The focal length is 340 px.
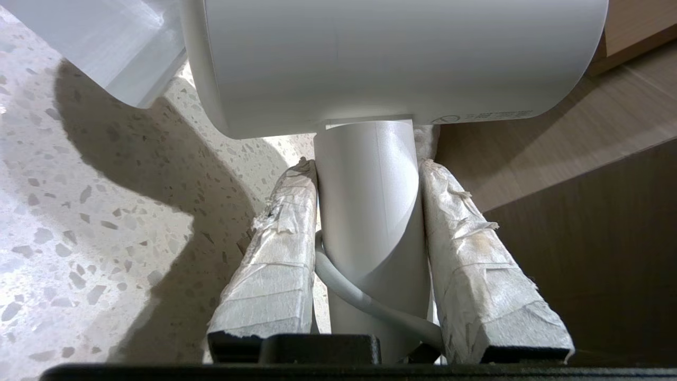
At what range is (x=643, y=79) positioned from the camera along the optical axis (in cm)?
36.5

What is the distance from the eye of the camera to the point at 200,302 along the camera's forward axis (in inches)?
7.33

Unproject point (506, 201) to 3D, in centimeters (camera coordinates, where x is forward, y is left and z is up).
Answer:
(37.7, -18.5, -1.1)

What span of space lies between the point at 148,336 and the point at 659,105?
18.80 inches

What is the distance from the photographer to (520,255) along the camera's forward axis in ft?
1.375

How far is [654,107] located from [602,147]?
0.204ft

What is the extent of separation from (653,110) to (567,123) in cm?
7.4

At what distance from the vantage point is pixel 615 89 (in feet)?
1.238

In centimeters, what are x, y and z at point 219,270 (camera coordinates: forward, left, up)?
(20.5, 7.3, -4.8)

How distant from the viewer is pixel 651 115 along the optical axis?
33.9 centimetres

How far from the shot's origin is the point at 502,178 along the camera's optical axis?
398mm

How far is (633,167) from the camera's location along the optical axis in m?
0.338

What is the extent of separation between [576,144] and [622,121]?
4.6 centimetres

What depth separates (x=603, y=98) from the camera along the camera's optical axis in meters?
0.379

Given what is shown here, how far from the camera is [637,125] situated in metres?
0.342

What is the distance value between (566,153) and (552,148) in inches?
0.65

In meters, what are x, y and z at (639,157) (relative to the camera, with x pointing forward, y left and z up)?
(0.331, -0.296, 0.033)

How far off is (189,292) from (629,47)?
1.605 feet
